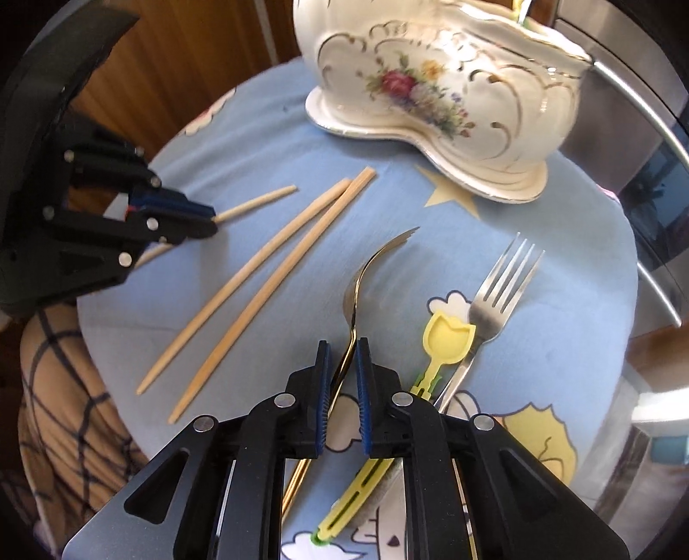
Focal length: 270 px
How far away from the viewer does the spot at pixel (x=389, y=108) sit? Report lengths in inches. Looks like 5.2 in.
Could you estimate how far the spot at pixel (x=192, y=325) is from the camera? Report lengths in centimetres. The camera is 13.5 cm from the spot at pixel (x=192, y=325).
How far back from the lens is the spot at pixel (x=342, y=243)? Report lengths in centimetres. I'd say 14.8 cm.
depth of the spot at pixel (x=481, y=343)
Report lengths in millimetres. Maybe 123 mm.
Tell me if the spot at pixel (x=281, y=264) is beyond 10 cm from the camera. yes
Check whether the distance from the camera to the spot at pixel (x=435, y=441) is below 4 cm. no
